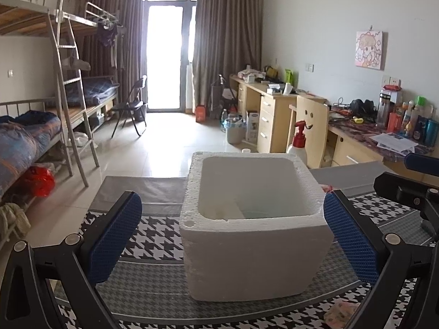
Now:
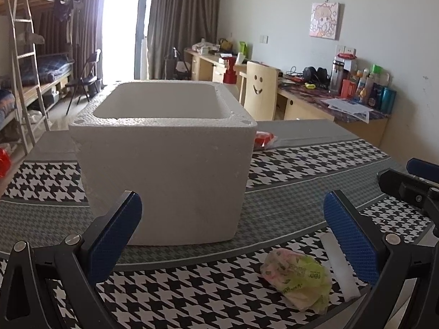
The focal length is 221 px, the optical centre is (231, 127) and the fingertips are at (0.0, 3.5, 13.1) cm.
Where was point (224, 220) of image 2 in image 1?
[300, 281]
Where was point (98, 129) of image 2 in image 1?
[210, 233]
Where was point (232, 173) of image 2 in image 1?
[318, 253]
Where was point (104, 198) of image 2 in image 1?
[206, 276]
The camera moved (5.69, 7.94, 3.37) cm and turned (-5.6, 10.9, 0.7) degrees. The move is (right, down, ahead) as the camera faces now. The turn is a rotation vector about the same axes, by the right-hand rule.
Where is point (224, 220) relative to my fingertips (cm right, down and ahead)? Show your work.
Same point in image 1: (300, 281)
Lens distortion: too large to triangulate
Depth by eye ≈ 23.6 cm
Right of the camera ≈ -0.9 cm
Down from the camera ≈ 10.5 cm
From the fingertips = (right, down, depth) − fingertips = (-0.9, 10.5, 23.6) − (0.0, 3.5, 13.1) = (-0.9, 7.0, 10.5) cm
Is that point where the fingertips would close? no
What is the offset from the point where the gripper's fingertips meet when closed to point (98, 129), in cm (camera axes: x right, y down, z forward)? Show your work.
Same point in image 1: (210, 233)
Lens distortion: too large to triangulate
Depth by eye ≈ 15.8 cm
Right of the camera ≈ -11.0 cm
Down from the camera ≈ 0.2 cm
From the fingertips = (right, down, depth) − fingertips = (-11.0, 0.2, 15.8) − (0.0, 3.5, 13.1) = (-11.0, -3.3, 2.7) cm
Is that point where the fingertips would close? no
